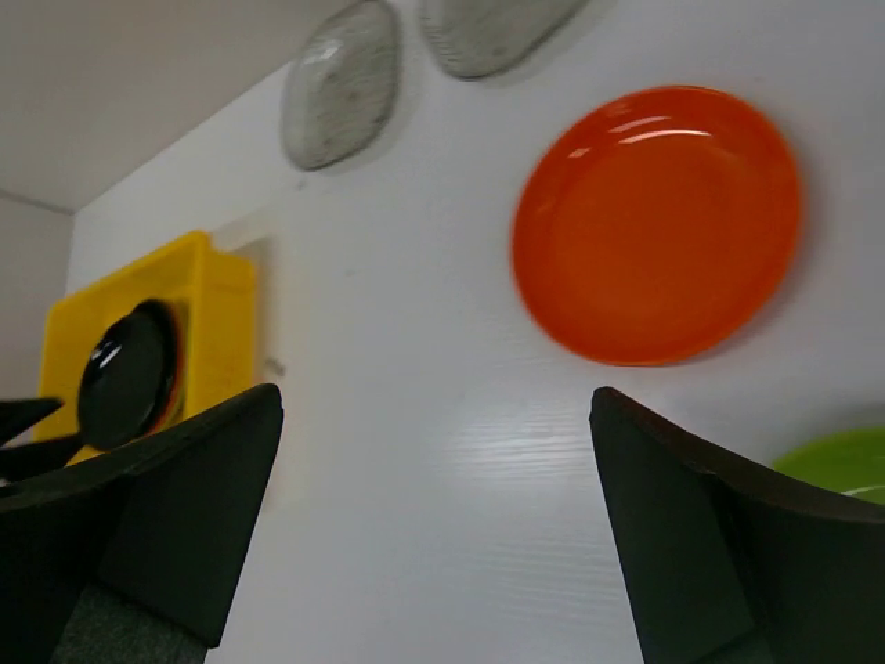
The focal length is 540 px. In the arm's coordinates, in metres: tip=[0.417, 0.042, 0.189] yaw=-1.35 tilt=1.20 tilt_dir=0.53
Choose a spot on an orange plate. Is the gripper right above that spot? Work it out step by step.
Orange plate: pixel (656, 228)
Going straight down, the gripper lands at: (645, 424)
Offset right in the picture ≈ 0.015 m
Offset up in the picture ≈ 0.102 m
Picture right, in the arm's axes = (cos(yaw), sin(yaw)) = (cos(-1.35), sin(-1.35)) = (0.219, -0.976)
Picture up, in the arm's axes = (-sin(yaw), cos(yaw)) = (0.976, 0.219)
Move = offset right × picture right + offset up × picture up = 0.015 × (0.219, -0.976) + 0.102 × (0.976, 0.219) = (0.103, 0.008) m
Goal = tip + move = (0.417, 0.042) + (0.103, 0.008) = (0.520, 0.050) m
Distance to move = √(0.103² + 0.008²) = 0.103 m
Lined up (within 0.02 m)? 0.103 ≥ 0.02, so no
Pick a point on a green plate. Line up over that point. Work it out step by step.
Green plate: pixel (844, 462)
Going straight down, the gripper lands at: (645, 424)
Offset right in the picture ≈ 0.084 m
Offset up in the picture ≈ -0.019 m
Picture right, in the arm's axes = (cos(yaw), sin(yaw)) = (cos(-1.35), sin(-1.35)) = (0.219, -0.976)
Picture up, in the arm's axes = (-sin(yaw), cos(yaw)) = (0.976, 0.219)
Move = offset right × picture right + offset up × picture up = 0.084 × (0.219, -0.976) + (-0.019) × (0.976, 0.219) = (0.000, -0.086) m
Goal = tip + move = (0.417, 0.042) + (0.000, -0.086) = (0.417, -0.044) m
Distance to move = √(0.000² + (-0.086)²) = 0.086 m
Lined up already (within 0.02 m)? 0.086 ≥ 0.02, so no
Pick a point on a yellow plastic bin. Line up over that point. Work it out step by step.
Yellow plastic bin: pixel (208, 284)
Going straight down, the gripper lands at: (645, 424)
Offset right in the picture ≈ -0.350 m
Offset up in the picture ≈ 0.126 m
Picture right, in the arm's axes = (cos(yaw), sin(yaw)) = (cos(-1.35), sin(-1.35)) = (0.219, -0.976)
Picture up, in the arm's axes = (-sin(yaw), cos(yaw)) = (0.976, 0.219)
Move = offset right × picture right + offset up × picture up = -0.350 × (0.219, -0.976) + 0.126 × (0.976, 0.219) = (0.046, 0.369) m
Goal = tip + move = (0.417, 0.042) + (0.046, 0.369) = (0.463, 0.411) m
Distance to move = √(0.046² + 0.369²) = 0.372 m
Lined up already (within 0.02 m)? 0.372 ≥ 0.02, so no
